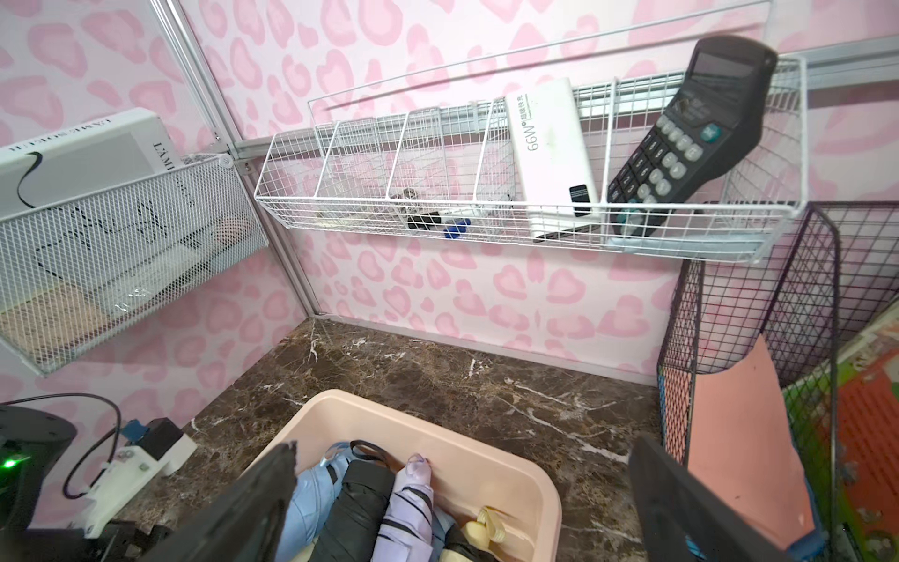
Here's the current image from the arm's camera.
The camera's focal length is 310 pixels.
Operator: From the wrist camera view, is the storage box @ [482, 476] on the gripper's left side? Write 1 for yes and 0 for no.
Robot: 0
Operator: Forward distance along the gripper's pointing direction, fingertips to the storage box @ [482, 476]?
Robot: 132 millimetres
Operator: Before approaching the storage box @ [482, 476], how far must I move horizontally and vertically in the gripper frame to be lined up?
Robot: right 29 millimetres, then down 205 millimetres
